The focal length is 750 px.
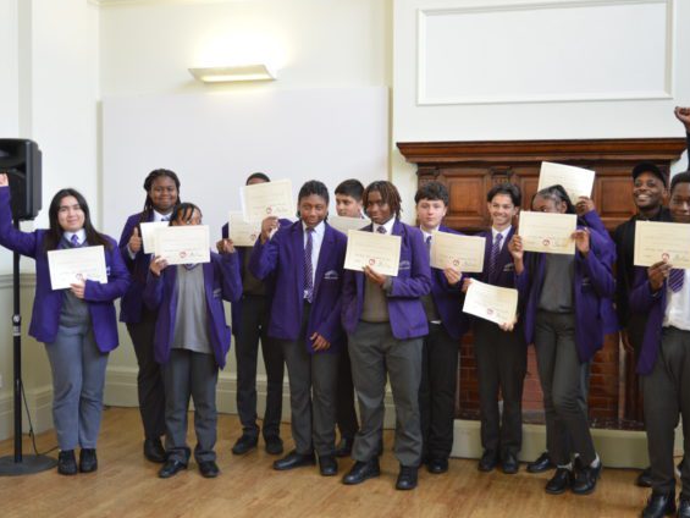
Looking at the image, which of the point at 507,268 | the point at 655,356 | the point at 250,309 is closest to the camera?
the point at 655,356

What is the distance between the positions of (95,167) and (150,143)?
0.50m

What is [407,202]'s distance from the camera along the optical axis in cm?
515

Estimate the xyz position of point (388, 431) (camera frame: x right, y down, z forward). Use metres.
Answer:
(0.30, 1.18, 5.09)

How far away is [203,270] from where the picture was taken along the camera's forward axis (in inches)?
154

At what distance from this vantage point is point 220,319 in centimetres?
391

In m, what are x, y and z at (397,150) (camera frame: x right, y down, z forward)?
(0.36, -0.75, 5.16)

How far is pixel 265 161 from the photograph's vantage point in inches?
215

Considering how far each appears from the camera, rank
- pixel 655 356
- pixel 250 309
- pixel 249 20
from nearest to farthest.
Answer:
pixel 655 356
pixel 250 309
pixel 249 20

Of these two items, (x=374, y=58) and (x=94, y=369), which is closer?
(x=94, y=369)

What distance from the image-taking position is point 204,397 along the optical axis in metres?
3.97

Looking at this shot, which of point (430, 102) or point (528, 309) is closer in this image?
point (528, 309)

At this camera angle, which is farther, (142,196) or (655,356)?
(142,196)

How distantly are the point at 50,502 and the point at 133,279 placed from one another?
4.07 feet

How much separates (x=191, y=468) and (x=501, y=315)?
1882 mm

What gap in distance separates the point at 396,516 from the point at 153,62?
3938 millimetres

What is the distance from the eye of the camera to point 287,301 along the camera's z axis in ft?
13.0

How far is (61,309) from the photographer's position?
4.02 meters

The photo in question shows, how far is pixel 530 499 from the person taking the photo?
3.63 metres

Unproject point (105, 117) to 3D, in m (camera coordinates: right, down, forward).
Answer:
(-1.84, -1.09, 5.81)

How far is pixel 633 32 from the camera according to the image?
4750mm

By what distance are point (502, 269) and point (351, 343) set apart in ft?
2.87

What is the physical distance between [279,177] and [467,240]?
6.76ft
